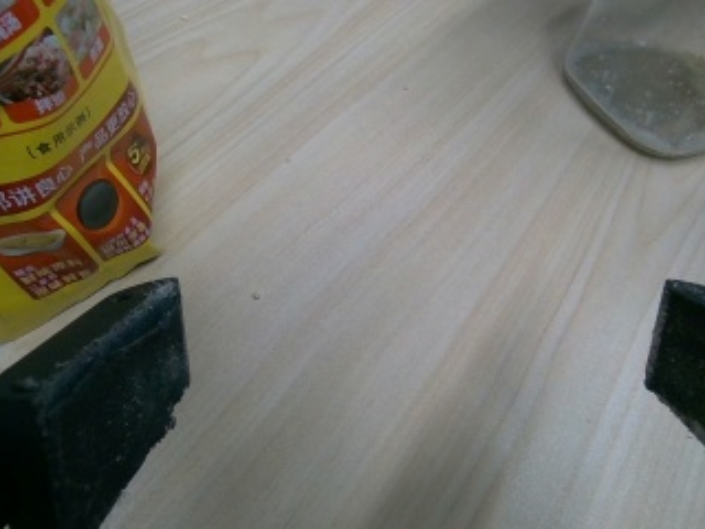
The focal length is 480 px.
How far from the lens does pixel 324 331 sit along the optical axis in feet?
0.446

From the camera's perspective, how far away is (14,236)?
0.103 meters

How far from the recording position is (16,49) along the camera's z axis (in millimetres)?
79

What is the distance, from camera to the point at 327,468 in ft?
0.385

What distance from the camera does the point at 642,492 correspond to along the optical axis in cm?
11.9

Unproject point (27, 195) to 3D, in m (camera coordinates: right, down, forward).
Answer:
(-0.064, -0.014, 0.097)

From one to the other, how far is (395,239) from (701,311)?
9.3 centimetres

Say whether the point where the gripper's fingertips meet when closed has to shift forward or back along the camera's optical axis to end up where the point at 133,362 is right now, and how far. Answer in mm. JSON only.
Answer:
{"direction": "back", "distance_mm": 42}

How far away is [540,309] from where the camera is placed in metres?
0.145

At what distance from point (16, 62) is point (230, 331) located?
0.078 meters

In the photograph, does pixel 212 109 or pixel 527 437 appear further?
pixel 212 109

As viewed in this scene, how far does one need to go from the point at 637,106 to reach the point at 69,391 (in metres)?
0.207

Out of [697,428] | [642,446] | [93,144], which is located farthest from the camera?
[642,446]

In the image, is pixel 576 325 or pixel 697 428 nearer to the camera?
pixel 697 428

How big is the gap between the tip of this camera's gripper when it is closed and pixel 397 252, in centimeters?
4.1

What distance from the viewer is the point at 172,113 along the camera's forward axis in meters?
0.176

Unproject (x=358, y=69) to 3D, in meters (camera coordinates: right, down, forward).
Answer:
(0.003, -0.081, 0.197)

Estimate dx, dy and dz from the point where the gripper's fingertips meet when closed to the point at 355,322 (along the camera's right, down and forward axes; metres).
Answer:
(-0.014, 0.010, 0.026)

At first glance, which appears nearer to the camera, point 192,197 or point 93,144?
point 93,144

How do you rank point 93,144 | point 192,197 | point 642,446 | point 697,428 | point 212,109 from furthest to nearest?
point 212,109
point 192,197
point 642,446
point 93,144
point 697,428

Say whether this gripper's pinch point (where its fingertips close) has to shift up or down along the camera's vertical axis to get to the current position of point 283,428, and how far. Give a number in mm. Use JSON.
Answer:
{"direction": "down", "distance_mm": 35}

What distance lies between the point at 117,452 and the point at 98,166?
0.230ft

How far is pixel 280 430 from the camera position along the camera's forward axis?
12.1cm

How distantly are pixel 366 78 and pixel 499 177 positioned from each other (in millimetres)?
69

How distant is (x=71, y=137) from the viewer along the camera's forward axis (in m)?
0.097

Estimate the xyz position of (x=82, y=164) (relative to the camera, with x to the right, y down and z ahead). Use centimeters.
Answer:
(-5.8, -2.2, 10.5)

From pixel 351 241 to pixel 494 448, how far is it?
7.3 cm
